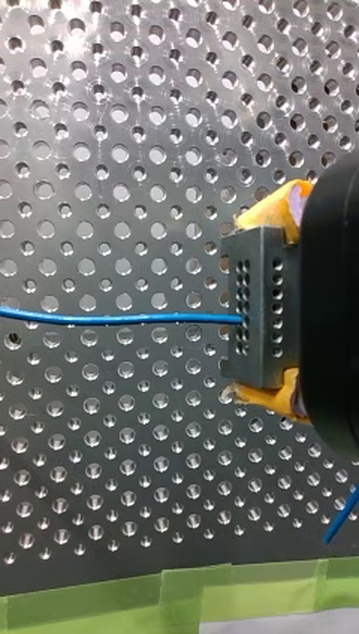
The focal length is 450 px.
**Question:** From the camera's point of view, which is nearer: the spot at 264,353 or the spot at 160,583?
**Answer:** Pretty sure it's the spot at 264,353.

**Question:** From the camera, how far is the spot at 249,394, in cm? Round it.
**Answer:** I'd estimate 12cm.

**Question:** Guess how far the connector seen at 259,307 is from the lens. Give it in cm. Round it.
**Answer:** About 11cm from the camera.

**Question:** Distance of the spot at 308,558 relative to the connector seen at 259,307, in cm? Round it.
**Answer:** The distance is about 26cm.

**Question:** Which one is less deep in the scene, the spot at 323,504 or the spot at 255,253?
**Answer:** The closer one is the spot at 255,253.

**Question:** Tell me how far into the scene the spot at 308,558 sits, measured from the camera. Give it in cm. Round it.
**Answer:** Depth: 31cm.

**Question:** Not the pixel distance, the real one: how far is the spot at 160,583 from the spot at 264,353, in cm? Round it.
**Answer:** Around 24cm.

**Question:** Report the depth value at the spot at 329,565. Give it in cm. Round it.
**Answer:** 31cm.

